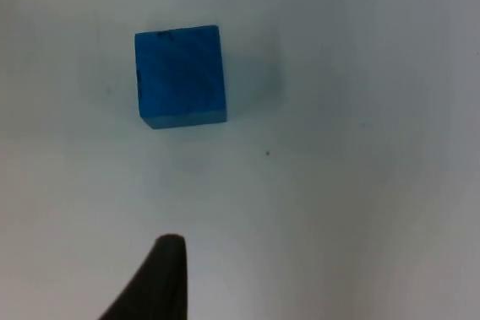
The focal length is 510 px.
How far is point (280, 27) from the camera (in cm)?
34.8
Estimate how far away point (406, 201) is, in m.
0.326
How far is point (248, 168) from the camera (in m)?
0.334
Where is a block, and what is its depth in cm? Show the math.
Pixel: (181, 77)
Endpoints: (137, 81), (223, 73)
Size in the image = sqrt((223 - 137)**2 + (81 - 73)**2) = 86 px
True size ~ 5.0 cm
Depth = focal length * true size / size in the image = 510 * 5.0 / 86 = 29.7 cm
